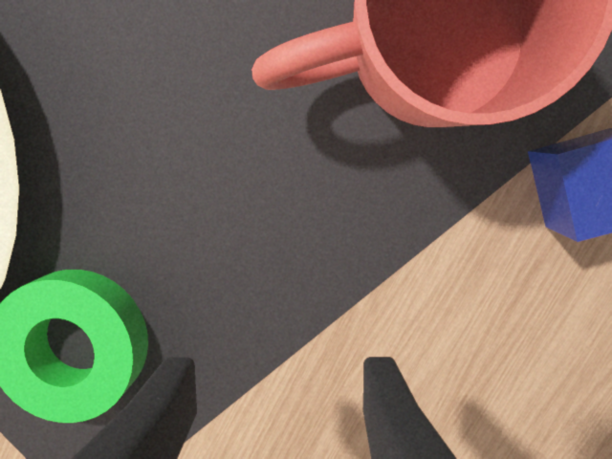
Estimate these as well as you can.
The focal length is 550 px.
which is nearer, the cube at 576,185 or pixel 314,123
Answer: the cube at 576,185
Please report the distance between the lens and the mug at 450,56.
Answer: 9 inches
Depth reading at pixel 207,263?
Answer: 10 inches
Give me the depth of pixel 87,24.
Answer: 9 inches
Pixel 435,353 is how far from the camera?
Answer: 10 inches
At what distance from the camera does pixel 19,0 appear?
Answer: 9 inches
